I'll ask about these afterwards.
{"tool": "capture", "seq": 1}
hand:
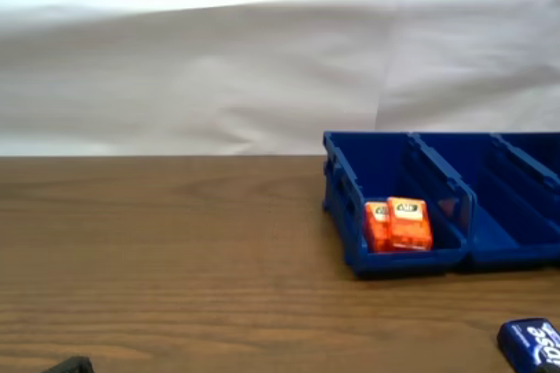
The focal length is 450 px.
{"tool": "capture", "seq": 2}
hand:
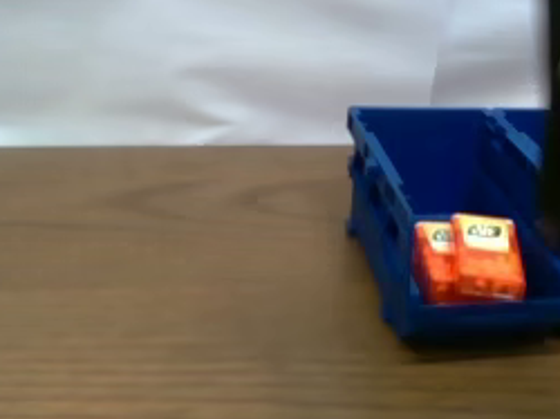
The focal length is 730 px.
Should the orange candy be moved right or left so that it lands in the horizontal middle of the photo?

left

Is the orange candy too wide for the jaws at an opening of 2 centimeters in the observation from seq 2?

yes

